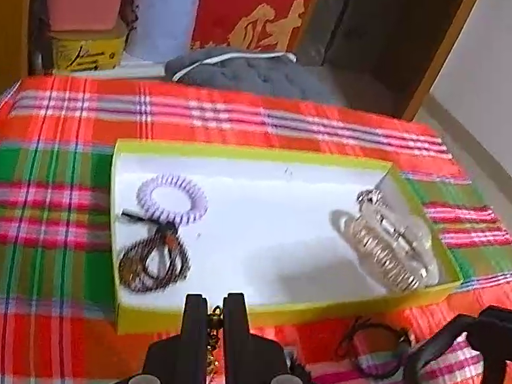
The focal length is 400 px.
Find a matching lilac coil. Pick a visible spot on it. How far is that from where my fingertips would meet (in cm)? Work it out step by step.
Where the fingertips would meet: pixel (216, 304), depth ~ 13.1 cm
Matching lilac coil: pixel (169, 180), depth ~ 33.4 cm
Forward = object depth - fingertip depth = 33.4 - 13.1 = 20.3 cm
Right of the fingertips ~ -4.0 cm
Down from the fingertips ~ -5.0 cm
Distance = sqrt(forward**2 + right**2 + down**2) = sqrt(20.3**2 + (-4.0)**2 + (-5.0)**2) = 21.3 cm
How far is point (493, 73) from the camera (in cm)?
158.2
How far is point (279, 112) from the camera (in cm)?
47.1
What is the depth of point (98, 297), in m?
0.249
